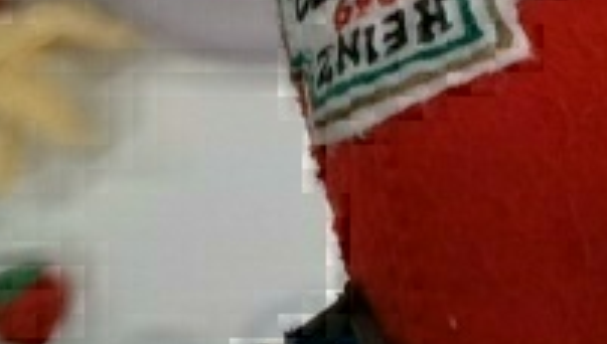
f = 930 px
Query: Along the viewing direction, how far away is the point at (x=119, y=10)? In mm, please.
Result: About 447 millimetres.
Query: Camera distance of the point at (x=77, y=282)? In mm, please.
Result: The point at (x=77, y=282) sits about 457 millimetres away.
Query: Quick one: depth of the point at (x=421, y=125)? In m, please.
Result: 0.138 metres from the camera.
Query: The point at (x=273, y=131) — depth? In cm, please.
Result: About 45.9 centimetres.
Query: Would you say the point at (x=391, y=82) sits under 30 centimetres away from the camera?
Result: Yes.
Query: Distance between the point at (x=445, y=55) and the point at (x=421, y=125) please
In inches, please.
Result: Straight line: 0.4 inches.
